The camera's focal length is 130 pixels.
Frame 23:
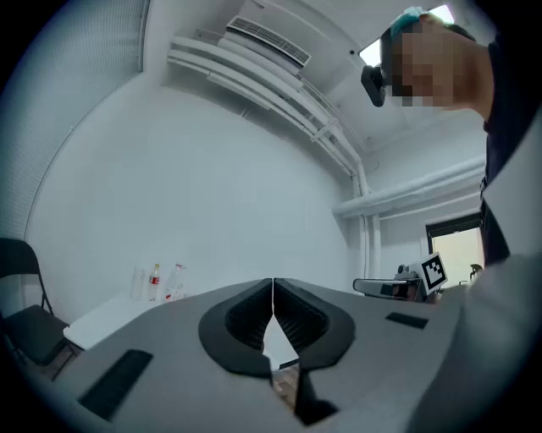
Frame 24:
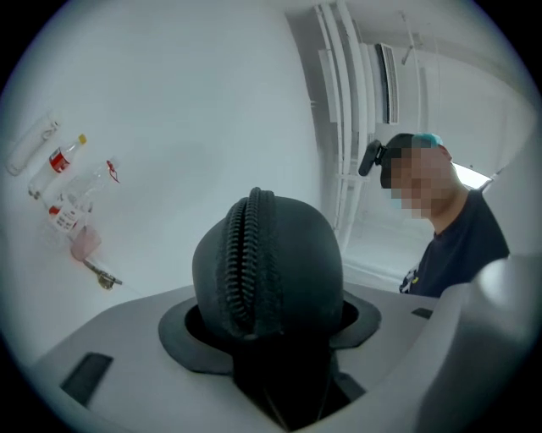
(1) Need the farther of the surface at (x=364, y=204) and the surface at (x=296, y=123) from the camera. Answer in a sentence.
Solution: Measured from the camera, the farther of the surface at (x=364, y=204) and the surface at (x=296, y=123) is the surface at (x=364, y=204).
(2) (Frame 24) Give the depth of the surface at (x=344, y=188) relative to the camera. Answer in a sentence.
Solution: Relative to the camera, the surface at (x=344, y=188) sits at a depth of 64.3in.
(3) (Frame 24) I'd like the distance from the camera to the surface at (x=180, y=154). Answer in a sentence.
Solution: The camera sees the surface at (x=180, y=154) at a depth of 15.5in.
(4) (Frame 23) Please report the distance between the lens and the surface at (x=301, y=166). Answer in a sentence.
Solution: In camera coordinates, the surface at (x=301, y=166) has a depth of 64.4in.
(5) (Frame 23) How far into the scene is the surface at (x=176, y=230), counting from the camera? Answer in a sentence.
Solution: The range from the camera to the surface at (x=176, y=230) is 30.0in.
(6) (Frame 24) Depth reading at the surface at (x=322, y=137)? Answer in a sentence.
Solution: Seen from the camera, the surface at (x=322, y=137) lies at a depth of 58.1in.
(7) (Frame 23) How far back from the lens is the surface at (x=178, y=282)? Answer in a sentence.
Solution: The estimated depth of the surface at (x=178, y=282) from the camera is 26.1in.
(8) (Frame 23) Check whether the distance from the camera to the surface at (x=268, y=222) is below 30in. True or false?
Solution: False.
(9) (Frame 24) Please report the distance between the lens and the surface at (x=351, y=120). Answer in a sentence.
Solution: The surface at (x=351, y=120) sits 41.3in from the camera.
